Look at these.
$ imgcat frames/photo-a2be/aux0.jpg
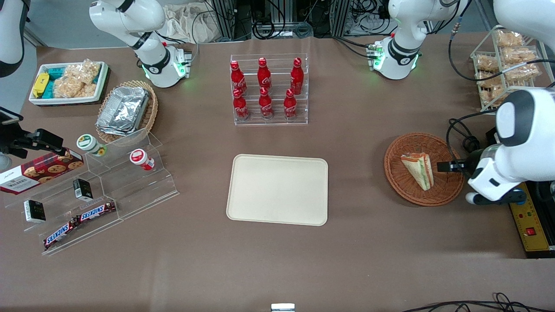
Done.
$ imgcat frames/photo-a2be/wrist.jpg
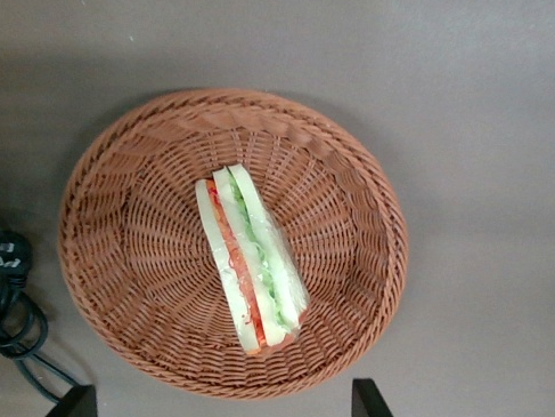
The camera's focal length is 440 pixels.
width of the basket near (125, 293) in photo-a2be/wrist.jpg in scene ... 287 mm
